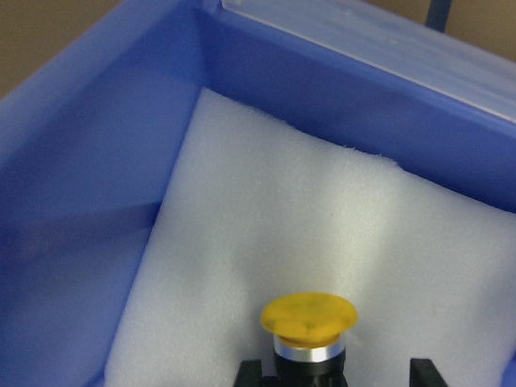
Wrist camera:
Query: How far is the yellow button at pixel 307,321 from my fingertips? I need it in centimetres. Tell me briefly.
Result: About 2.5 cm from the yellow button at pixel 307,321.
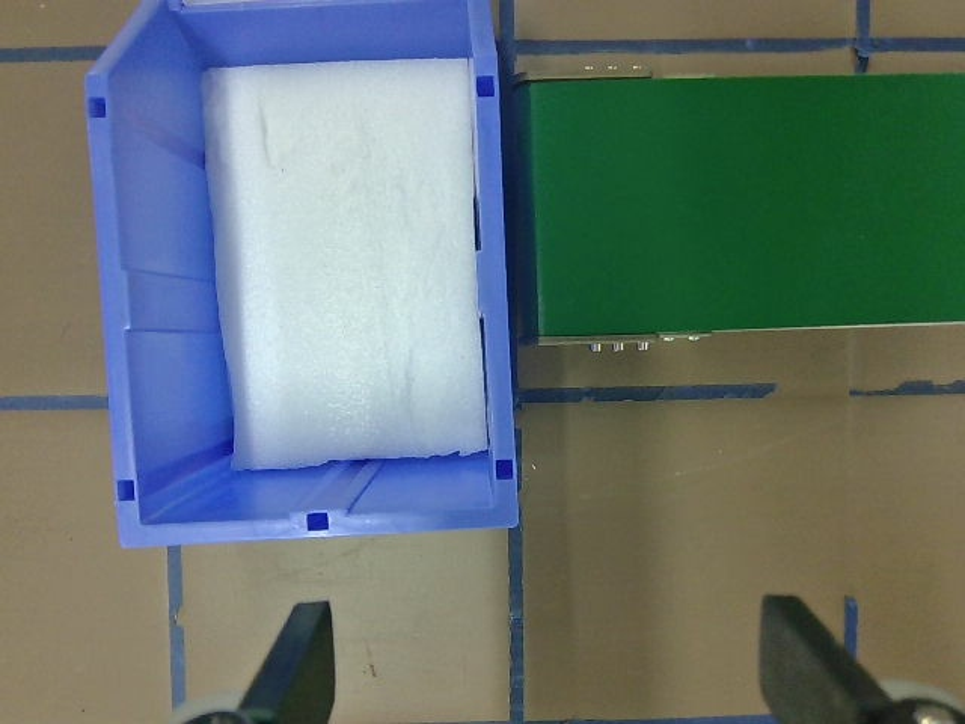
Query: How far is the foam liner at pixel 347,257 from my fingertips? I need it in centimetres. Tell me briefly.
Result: About 33.3 cm from the foam liner at pixel 347,257.
